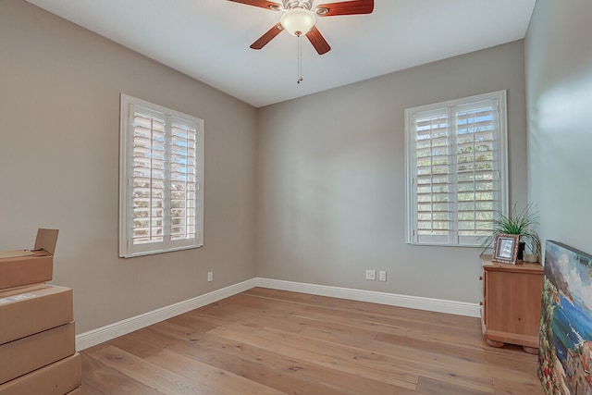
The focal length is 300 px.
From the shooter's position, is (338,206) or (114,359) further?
(338,206)

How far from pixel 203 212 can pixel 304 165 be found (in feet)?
5.09

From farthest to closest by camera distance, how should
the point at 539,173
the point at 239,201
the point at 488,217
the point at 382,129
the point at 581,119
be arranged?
the point at 239,201 > the point at 382,129 > the point at 488,217 > the point at 539,173 > the point at 581,119

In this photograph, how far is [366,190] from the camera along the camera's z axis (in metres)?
3.84

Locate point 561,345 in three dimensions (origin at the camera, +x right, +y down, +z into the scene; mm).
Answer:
(1447, 808, 1648)

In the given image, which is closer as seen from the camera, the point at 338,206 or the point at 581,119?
the point at 581,119

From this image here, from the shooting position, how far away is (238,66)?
345 cm

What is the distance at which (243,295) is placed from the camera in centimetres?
422

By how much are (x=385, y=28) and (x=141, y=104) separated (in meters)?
2.50

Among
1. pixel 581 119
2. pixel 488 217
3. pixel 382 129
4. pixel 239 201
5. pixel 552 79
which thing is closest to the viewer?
pixel 581 119

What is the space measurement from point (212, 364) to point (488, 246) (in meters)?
2.86

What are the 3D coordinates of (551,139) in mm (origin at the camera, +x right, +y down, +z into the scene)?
(1815, -413, 2143)

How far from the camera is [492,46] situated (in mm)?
3109

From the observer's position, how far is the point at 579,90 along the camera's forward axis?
62.9 inches

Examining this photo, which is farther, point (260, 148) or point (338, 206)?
point (260, 148)

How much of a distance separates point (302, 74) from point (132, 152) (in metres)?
2.11

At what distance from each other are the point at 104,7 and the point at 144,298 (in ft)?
8.75

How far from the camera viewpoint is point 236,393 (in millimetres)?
1963

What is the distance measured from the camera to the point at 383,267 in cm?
371

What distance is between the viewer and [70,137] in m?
2.59

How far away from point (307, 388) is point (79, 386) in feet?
4.65

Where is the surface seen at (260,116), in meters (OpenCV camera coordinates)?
(-0.57, -1.30, 4.83)

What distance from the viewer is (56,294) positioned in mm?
1803
